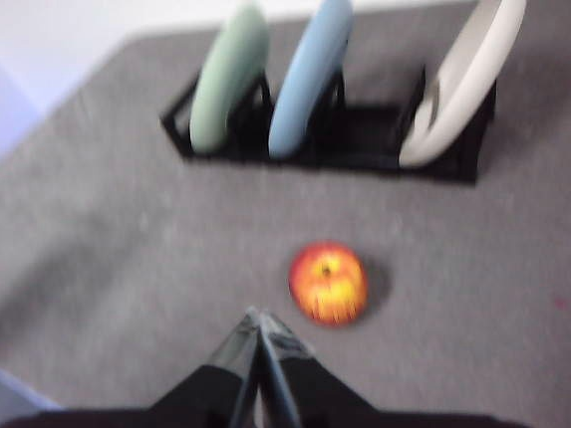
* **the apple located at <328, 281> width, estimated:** 7 centimeters
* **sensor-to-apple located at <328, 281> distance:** 38 centimeters
